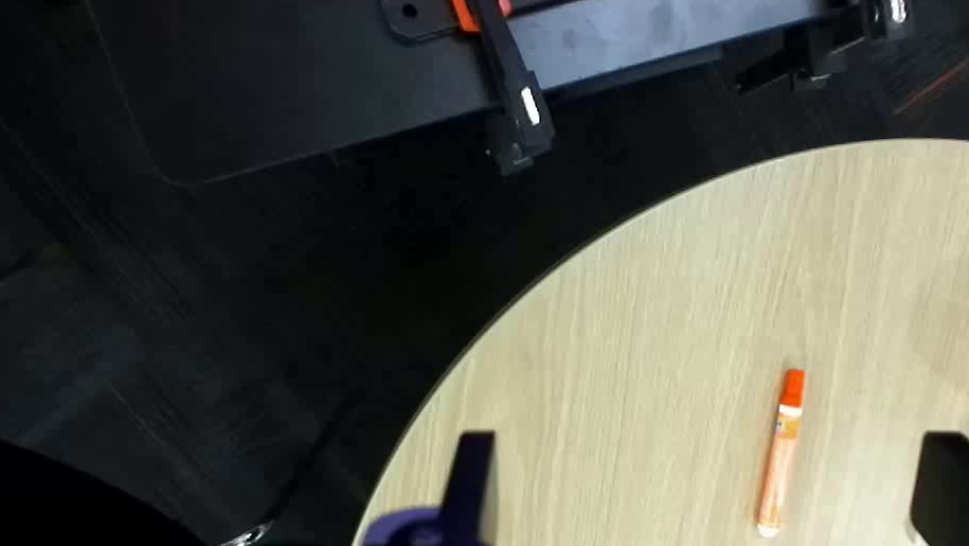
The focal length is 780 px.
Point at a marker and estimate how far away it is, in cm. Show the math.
Pixel: (782, 453)
Endpoints: (763, 536), (797, 368)
Size in pixels = sqrt((797 - 763)^2 + (536 - 368)^2) = 171 px
True size: about 13.3 cm
Distance = focal length * true size / size in pixels = 780 * 13.3 / 171 = 60.7 cm
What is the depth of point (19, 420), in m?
1.22
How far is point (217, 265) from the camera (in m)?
1.21
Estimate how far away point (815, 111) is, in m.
1.29
